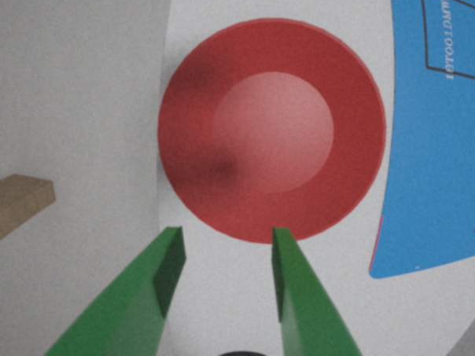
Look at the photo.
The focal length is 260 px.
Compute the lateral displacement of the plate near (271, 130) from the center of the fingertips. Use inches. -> Approximately 1.0 inches to the right.
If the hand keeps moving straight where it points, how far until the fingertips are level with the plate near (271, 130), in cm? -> Roughly 10.0 centimeters.
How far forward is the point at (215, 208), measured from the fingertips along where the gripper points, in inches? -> Roughly 3.5 inches.
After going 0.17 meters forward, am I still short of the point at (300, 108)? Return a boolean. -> False
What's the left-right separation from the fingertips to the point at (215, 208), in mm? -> It comes to 17 millimeters to the left.
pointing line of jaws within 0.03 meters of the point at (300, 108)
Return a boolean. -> False
